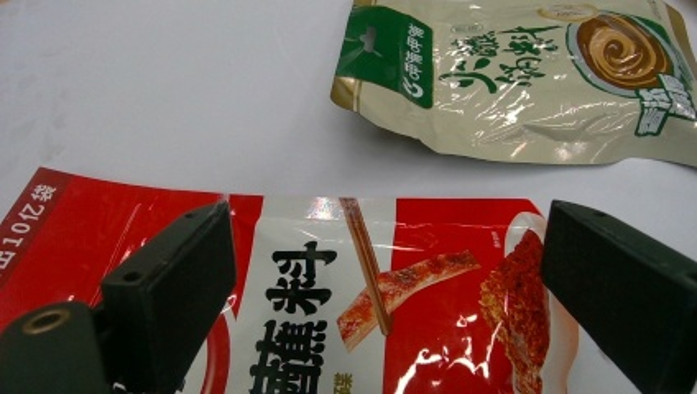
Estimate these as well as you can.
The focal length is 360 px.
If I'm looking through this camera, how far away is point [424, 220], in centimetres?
About 13.7 cm from the camera.
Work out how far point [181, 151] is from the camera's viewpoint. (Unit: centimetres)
Estimated at 18.3 cm.
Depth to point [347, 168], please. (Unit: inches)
About 6.6 in from the camera.
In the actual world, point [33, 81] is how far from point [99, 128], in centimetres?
Roughly 7.3 cm.
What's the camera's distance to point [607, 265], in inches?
The depth is 2.9 in.
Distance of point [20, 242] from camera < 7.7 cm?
No.
